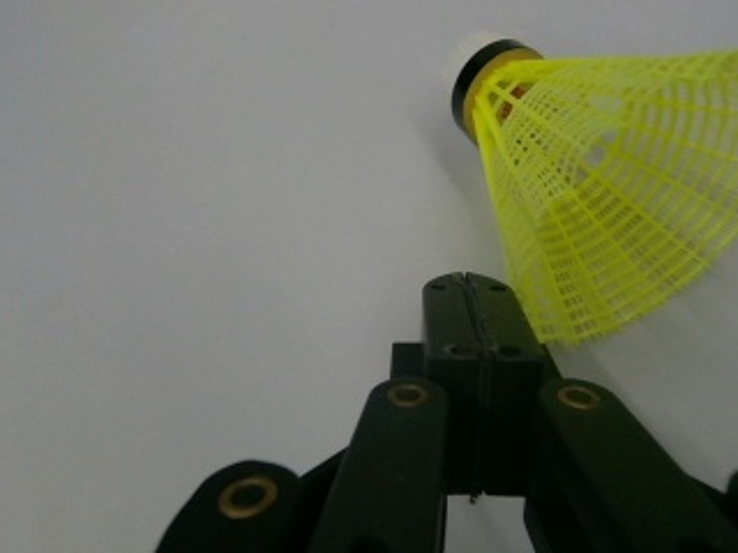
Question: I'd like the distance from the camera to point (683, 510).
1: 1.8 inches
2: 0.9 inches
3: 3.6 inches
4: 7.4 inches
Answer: 1

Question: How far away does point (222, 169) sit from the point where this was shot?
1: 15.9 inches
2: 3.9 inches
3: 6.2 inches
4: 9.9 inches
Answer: 3

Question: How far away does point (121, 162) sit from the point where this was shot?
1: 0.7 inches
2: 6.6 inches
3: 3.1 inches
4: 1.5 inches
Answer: 2

